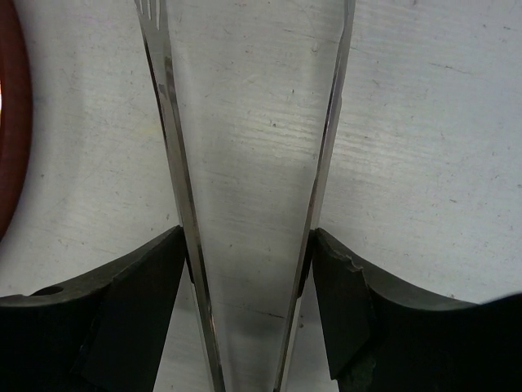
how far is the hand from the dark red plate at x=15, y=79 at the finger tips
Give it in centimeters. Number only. 13.0
